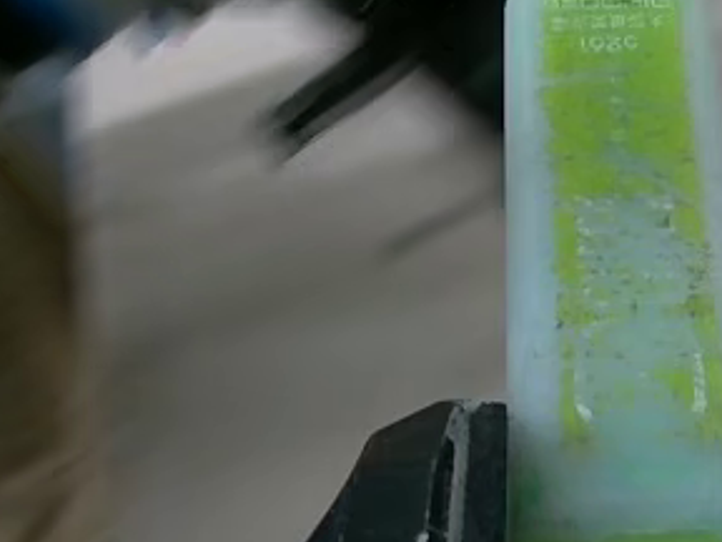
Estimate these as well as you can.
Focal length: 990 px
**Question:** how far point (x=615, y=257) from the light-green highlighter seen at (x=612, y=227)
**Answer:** roughly 0.4 cm

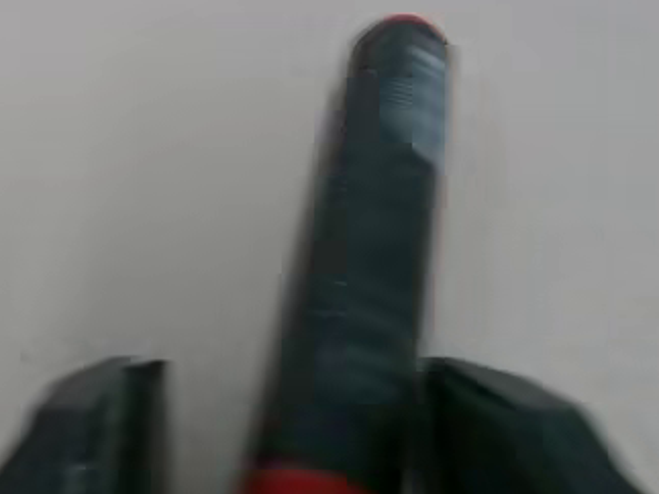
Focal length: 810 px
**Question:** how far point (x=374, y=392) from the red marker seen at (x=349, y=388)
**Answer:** roughly 0.3 cm

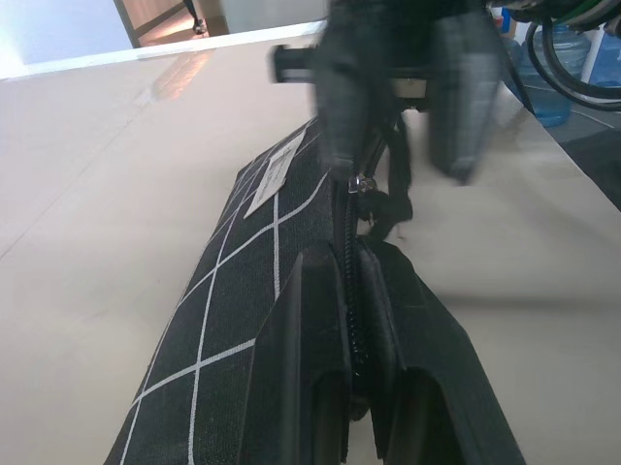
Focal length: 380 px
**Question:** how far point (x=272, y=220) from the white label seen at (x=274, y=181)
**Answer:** roughly 3.3 cm

